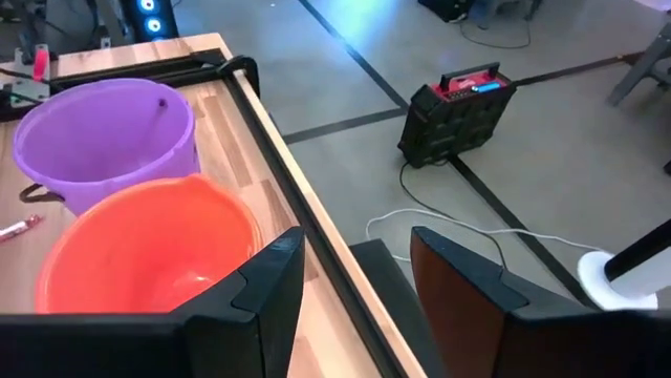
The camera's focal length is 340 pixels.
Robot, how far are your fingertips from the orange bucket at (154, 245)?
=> 309 mm
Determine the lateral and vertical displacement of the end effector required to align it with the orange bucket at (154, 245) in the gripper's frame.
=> left: 194 mm / down: 122 mm
